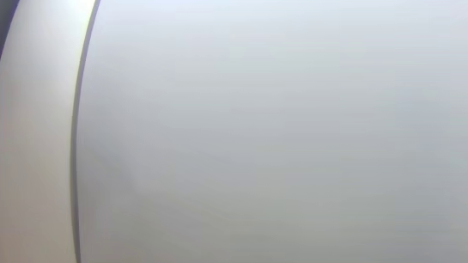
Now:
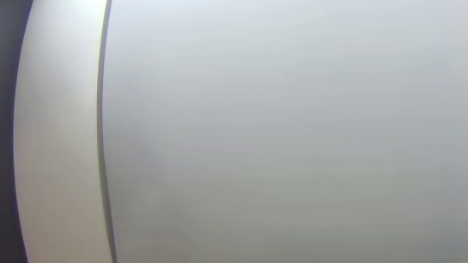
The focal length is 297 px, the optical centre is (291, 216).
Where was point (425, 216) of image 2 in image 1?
[397, 246]
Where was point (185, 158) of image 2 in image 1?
[157, 169]
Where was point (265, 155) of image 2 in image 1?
[239, 173]
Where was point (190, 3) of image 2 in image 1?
[179, 6]
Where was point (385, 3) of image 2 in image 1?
[378, 25]
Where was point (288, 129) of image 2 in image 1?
[265, 148]
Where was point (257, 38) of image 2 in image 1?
[242, 50]
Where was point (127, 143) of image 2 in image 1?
[100, 147]
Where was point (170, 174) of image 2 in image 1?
[141, 183]
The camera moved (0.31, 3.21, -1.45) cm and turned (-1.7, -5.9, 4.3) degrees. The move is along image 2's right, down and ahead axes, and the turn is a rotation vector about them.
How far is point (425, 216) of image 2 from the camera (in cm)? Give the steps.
In image 1: (397, 246)
Lens distortion: too large to triangulate
Depth by eye ≈ 66.2 cm
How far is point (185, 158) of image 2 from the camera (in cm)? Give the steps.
In image 1: (157, 169)
Lens distortion: too large to triangulate
Depth by eye ≈ 69.1 cm
